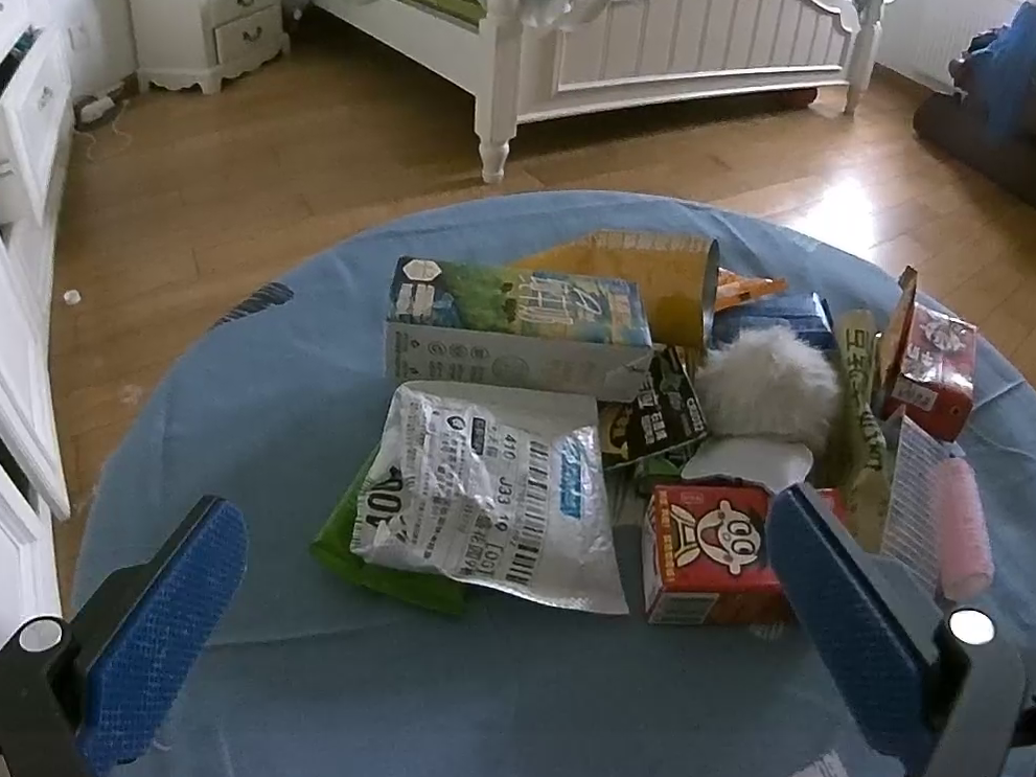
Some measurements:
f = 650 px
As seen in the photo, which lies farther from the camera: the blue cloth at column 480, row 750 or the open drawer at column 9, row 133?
The open drawer.

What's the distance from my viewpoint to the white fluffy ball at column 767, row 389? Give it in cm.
About 25.8 cm.

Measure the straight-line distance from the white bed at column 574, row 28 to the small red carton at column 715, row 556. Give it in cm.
About 162.1 cm.

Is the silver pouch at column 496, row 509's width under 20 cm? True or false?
True.

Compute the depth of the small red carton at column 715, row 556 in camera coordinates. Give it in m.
About 0.208 m.

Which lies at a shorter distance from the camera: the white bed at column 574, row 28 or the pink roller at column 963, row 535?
The pink roller.

